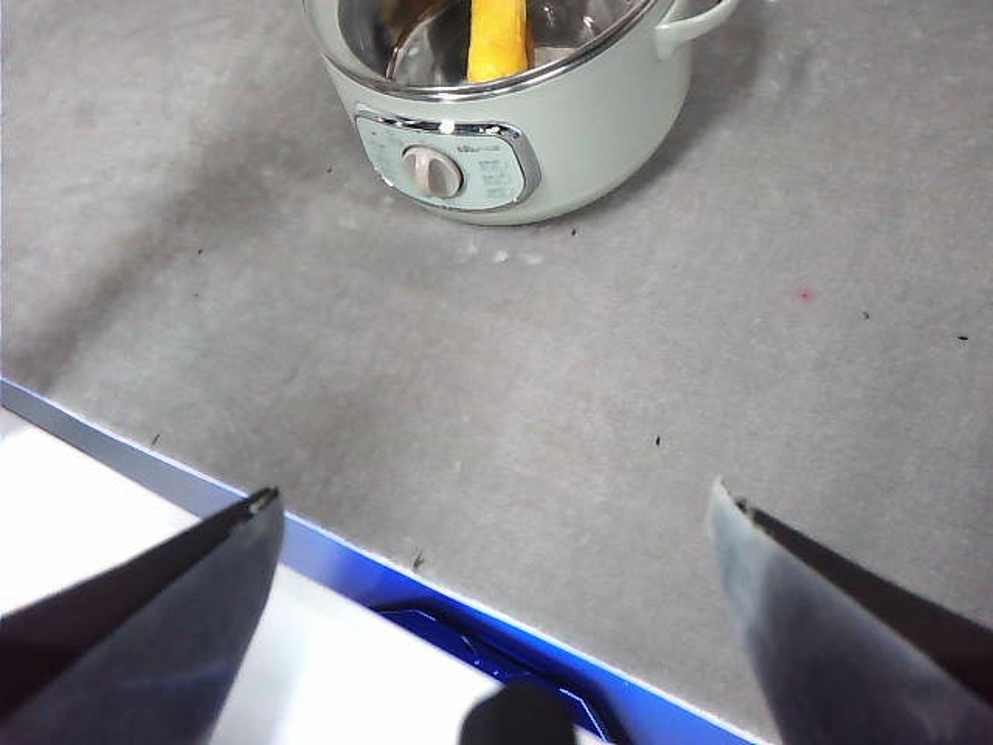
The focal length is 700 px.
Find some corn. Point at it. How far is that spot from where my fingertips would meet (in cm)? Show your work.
Where the fingertips would meet: at (508, 505), depth: about 13.4 cm
Corn: at (498, 36), depth: about 47.1 cm
Forward = object depth - fingertip depth = 47.1 - 13.4 = 33.7 cm
Right of the fingertips: about -0.7 cm
Down from the fingertips: about -25.0 cm
Straight-line distance = sqrt(forward^2 + right^2 + down^2) = sqrt(33.7^2 + (-0.7)^2 + (-25.0)^2) = 42.0 cm
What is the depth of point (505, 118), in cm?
39.8
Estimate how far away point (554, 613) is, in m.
0.388
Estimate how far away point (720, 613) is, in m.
0.372
